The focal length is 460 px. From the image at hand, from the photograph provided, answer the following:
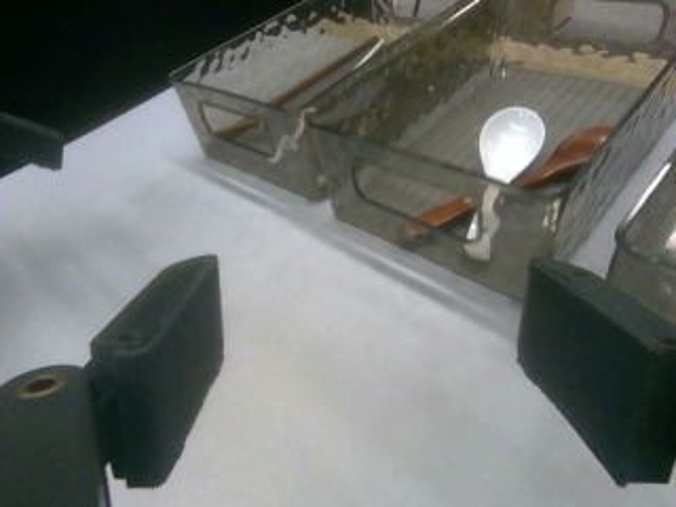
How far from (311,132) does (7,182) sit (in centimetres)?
35.9

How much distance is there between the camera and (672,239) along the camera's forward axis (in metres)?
0.262

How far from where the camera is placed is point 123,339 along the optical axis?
6.5 centimetres

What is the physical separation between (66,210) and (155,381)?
39.8 centimetres

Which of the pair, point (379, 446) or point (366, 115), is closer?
point (379, 446)

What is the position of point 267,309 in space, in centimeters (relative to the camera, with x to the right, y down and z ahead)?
(-4.3, 3.4, 27.8)

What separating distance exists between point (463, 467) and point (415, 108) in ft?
0.865

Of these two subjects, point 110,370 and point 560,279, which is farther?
point 560,279

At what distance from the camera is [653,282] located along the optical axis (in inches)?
6.68

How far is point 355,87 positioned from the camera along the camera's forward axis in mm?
303

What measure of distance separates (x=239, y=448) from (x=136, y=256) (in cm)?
17.9

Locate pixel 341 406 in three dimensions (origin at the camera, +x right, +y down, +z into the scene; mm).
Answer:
(1, 75, 226)

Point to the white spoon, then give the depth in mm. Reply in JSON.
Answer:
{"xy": [510, 140], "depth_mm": 320}

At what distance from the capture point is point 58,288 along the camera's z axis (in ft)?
1.066

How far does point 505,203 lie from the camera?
20.8cm

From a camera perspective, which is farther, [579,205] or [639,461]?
[579,205]

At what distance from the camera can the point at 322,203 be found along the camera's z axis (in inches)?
13.36

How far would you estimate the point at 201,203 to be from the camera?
36.7 centimetres
